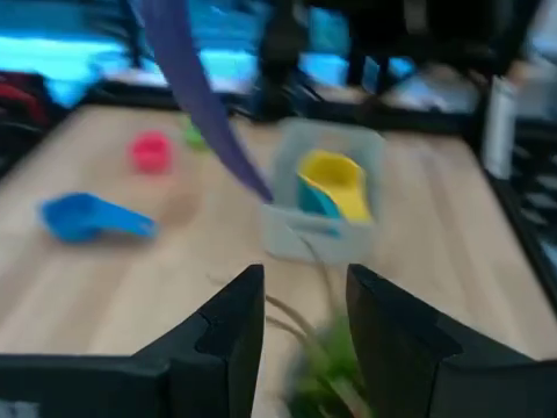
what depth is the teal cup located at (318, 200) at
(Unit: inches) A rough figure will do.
Its depth is about 18in.
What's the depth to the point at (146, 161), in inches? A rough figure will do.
It's roughly 22in from the lens.
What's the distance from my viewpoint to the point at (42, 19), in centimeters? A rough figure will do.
292cm, roughly.
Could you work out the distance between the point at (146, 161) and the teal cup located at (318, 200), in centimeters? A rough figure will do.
Close to 27cm.
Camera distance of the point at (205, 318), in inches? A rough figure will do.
About 3in.
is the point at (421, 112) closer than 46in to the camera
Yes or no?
yes
